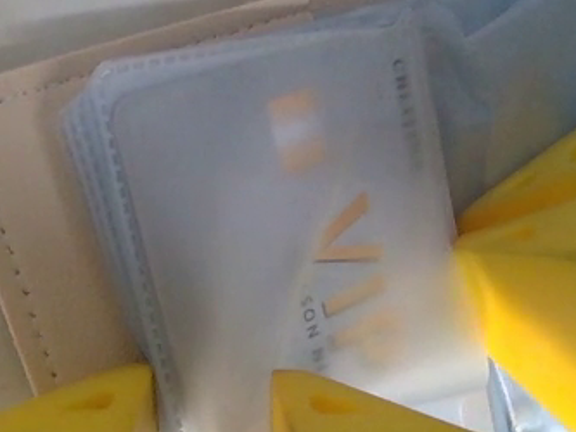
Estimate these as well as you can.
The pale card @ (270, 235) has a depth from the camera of 98 millimetres.
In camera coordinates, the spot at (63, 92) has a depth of 91 millimetres.
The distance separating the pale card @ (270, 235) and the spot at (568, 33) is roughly 74 millimetres.
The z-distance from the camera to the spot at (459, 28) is 120 millimetres.
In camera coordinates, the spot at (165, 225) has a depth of 89 millimetres.
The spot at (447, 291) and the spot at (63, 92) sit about 68 millimetres from each other.
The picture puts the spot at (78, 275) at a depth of 94 millimetres.
